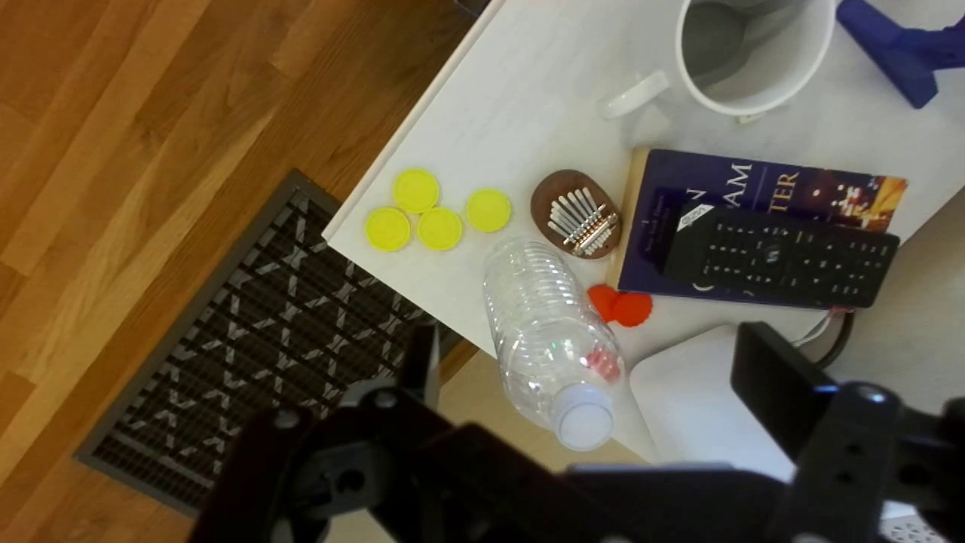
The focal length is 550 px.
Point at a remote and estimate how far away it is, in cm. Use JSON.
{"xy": [784, 253], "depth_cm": 37.3}
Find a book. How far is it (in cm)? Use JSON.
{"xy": [655, 181], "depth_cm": 37.3}
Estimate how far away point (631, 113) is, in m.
0.38
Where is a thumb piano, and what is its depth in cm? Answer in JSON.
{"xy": [577, 215], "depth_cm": 38.3}
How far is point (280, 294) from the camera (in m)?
1.13
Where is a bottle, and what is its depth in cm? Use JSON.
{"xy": [539, 324], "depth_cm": 27.1}
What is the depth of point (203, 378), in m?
1.19
